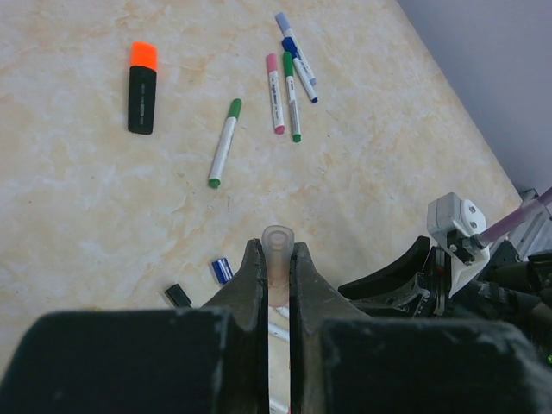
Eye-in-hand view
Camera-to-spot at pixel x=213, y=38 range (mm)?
~438 millimeters.
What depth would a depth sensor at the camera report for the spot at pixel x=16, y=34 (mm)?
~322 millimeters.
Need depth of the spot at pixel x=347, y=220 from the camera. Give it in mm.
~451 millimeters.
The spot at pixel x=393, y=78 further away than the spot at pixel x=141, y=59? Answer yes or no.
Yes.
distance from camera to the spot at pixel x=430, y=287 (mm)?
~282 millimeters.
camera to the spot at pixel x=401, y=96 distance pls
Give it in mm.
~607 millimeters.
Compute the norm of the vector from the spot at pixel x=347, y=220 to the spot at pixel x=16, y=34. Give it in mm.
~410 millimeters.
